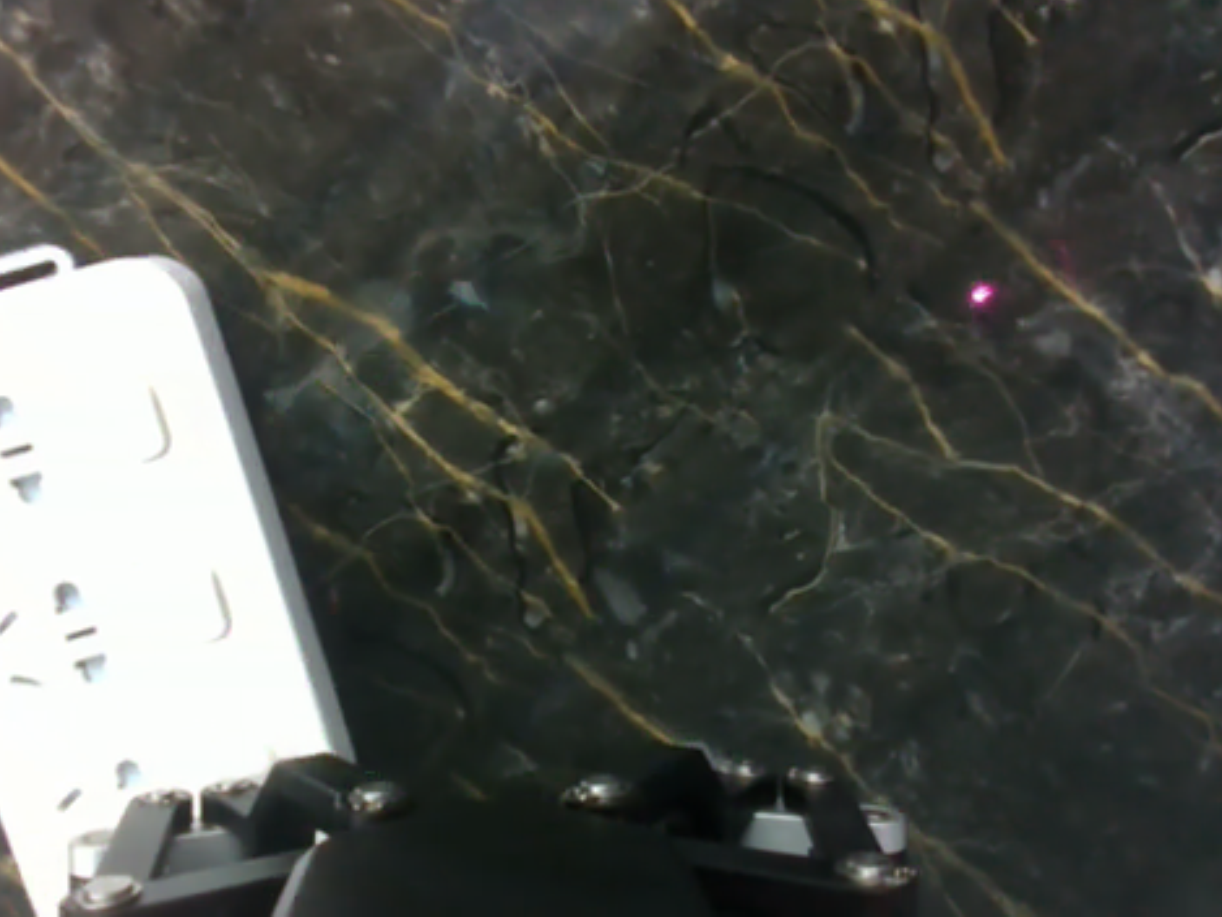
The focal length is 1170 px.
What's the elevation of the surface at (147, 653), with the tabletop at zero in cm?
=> 3.8 cm
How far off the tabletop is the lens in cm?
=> 28.1 cm
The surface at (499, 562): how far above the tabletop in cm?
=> 0.0 cm
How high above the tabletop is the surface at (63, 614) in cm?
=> 3.5 cm
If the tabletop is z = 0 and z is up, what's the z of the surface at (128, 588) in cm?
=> 3.5 cm
